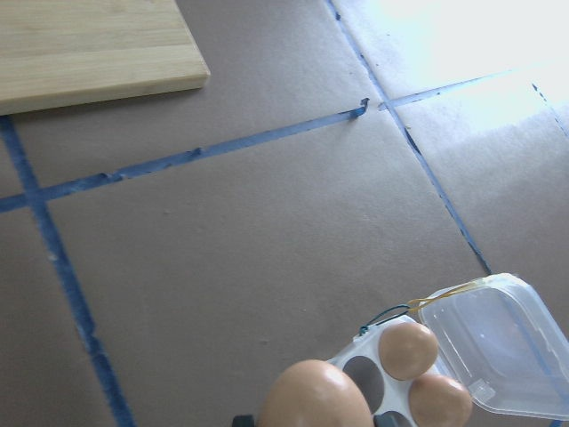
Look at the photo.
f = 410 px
Operator: Q: distance between the point at x=423, y=46 and the point at x=148, y=369? I need it in m.
Robot: approximately 0.576 m
Operator: Distance from camera: which is greater, the point at x=563, y=28 or the point at x=400, y=221?
Robot: the point at x=563, y=28
Operator: Along the viewing direction, how far away is the point at x=423, y=46? I need it in m.
Robot: approximately 0.617 m
Operator: Of the point at x=246, y=16 and the point at x=148, y=369, which has the smaller depth?
Robot: the point at x=148, y=369
Operator: Camera-wise, the point at x=400, y=21 or the point at x=285, y=77, which is closer?
Robot: the point at x=285, y=77
